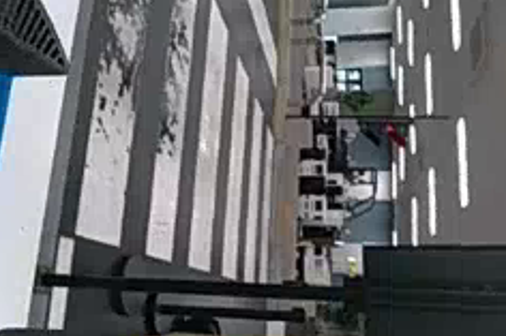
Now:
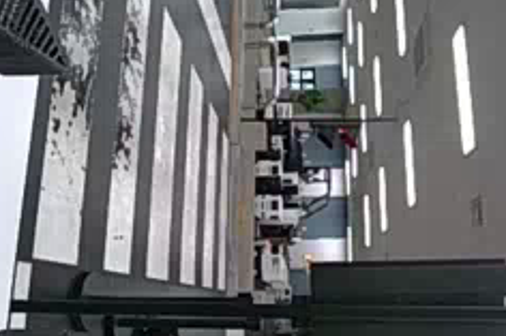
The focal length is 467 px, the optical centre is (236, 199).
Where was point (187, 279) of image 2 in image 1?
[229, 273]
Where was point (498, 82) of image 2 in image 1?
out of view
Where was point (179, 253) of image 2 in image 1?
[221, 245]
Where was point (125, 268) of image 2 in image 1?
[167, 255]
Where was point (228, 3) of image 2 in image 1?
[275, 0]
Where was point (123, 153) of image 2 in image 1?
[168, 138]
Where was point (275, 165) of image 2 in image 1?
[319, 165]
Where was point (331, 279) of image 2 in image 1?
[389, 262]
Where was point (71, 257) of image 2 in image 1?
[114, 239]
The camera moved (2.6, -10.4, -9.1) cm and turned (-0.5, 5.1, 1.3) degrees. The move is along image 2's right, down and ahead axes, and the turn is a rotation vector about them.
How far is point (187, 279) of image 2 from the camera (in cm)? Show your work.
Same point in image 1: (229, 273)
Lens distortion: small
Without the rotation = (229, 273) rotated by (0.5, -5.1, -1.3) degrees = (189, 270)
Disparity in y = 270 - 279 = -9 px, too small to triangulate
Depth: about 461.8 cm
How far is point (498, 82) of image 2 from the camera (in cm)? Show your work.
Same point in image 1: out of view, so can't triangulate
Depth: about 381.4 cm
